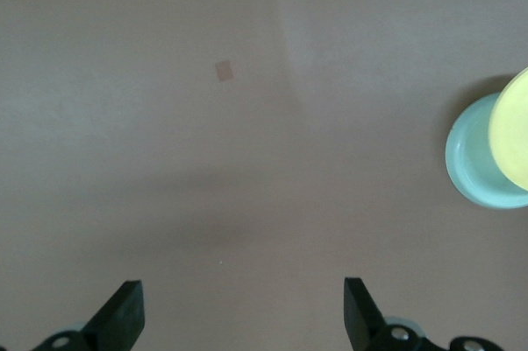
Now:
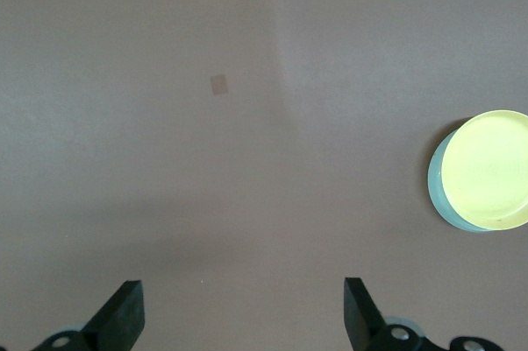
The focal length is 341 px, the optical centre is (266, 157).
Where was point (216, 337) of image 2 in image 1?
[237, 313]
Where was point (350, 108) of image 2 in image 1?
[359, 86]
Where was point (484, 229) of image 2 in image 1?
[507, 206]
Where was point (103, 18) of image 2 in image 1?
[109, 14]
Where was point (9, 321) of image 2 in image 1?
[55, 298]
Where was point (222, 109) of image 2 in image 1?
[229, 95]
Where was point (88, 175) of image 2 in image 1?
[108, 166]
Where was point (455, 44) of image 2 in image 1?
[475, 7]
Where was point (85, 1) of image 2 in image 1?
out of view
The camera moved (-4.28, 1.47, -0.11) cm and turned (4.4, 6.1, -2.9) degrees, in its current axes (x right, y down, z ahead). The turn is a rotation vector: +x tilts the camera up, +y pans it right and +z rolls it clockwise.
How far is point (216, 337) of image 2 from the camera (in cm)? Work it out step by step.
Match in image 1: (237, 313)
Lens distortion: small
Corrected for the turn = (237, 313) rotated by (-4.4, -6.1, 2.9) degrees = (189, 346)
Shift in x = 189 - 216 = -27 px
Pixels from centre = 189 - 266 = -77 px
Depth = (focal length * move right - pixels from centre * move ahead) / shift = (341 * (-4.28) - (-77) * (-0.11)) / (-27) = (-1459.48 - 8.47) / (-27) = -1467.95 / (-27) = 54.4 cm
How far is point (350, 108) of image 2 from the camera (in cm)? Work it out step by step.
Match in image 1: (359, 86)
Lens distortion: small
Corrected for the turn = (359, 86) rotated by (-4.4, -6.1, 2.9) degrees = (323, 118)
Shift in x = 323 - 350 = -27 px
Pixels from centre = 323 - 266 = 57 px
Depth = (focal length * move right - pixels from centre * move ahead) / shift = (341 * (-4.28) - 57 * (-0.11)) / (-27) = (-1459.48 - (-6.27)) / (-27) = -1453.21 / (-27) = 53.8 cm
